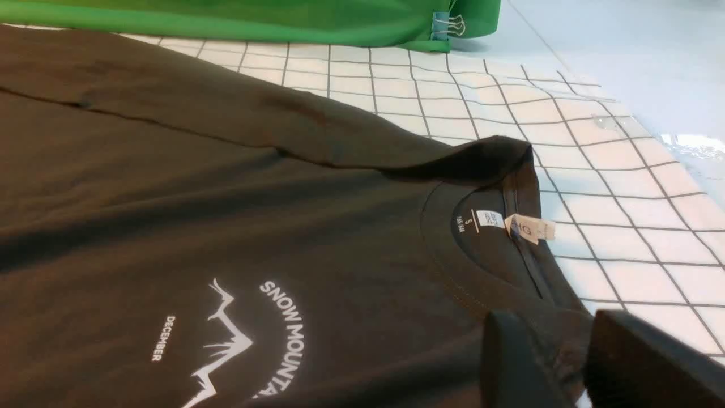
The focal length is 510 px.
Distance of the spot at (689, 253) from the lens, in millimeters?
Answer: 373 mm
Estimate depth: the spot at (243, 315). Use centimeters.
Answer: 28.3 cm
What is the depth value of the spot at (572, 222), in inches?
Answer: 15.3 in
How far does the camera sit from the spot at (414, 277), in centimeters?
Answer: 32.2 cm
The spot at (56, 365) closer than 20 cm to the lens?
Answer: No
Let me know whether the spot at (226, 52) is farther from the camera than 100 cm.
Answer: No
